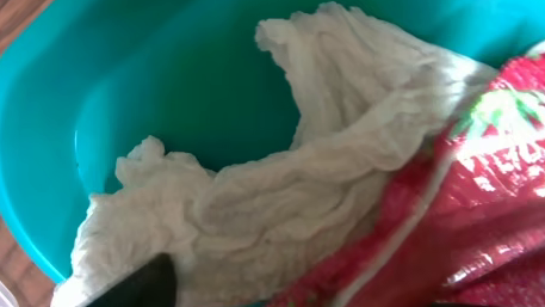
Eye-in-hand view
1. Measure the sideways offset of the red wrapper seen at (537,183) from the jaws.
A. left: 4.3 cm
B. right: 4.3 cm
B
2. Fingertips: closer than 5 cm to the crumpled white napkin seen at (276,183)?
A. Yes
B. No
A
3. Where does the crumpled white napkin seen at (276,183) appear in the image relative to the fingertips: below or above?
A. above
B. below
A
